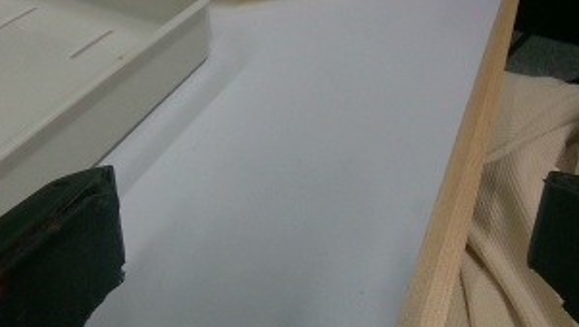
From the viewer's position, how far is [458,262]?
16.9 centimetres

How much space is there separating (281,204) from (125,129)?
0.08 meters

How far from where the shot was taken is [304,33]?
0.890 feet

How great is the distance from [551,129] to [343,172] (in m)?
0.16

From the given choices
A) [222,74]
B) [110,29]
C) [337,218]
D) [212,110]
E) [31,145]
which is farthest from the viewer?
[110,29]

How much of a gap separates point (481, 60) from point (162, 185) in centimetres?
20.3

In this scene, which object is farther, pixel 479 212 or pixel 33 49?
pixel 33 49

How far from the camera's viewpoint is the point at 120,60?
0.18 m

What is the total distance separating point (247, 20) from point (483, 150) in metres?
0.17

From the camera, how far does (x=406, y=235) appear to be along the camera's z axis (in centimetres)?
17.2

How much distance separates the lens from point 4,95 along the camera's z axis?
21.9cm

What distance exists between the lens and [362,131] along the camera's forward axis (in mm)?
212

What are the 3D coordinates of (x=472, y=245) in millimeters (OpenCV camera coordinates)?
(90, 40, 206)

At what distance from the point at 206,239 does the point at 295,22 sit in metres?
0.17

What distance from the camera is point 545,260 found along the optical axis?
85 mm

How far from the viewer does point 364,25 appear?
280 millimetres

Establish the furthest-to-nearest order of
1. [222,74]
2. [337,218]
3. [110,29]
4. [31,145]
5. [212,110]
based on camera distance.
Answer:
[110,29] → [222,74] → [212,110] → [337,218] → [31,145]

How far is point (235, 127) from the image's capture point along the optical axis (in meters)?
0.21

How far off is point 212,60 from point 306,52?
0.187ft

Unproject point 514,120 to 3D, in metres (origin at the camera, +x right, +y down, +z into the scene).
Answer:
(0.147, -0.028, 0.273)

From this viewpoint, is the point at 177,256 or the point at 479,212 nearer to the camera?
the point at 177,256

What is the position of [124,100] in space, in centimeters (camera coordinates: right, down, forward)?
(-7.5, -2.8, 19.0)

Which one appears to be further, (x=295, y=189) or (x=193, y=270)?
(x=295, y=189)
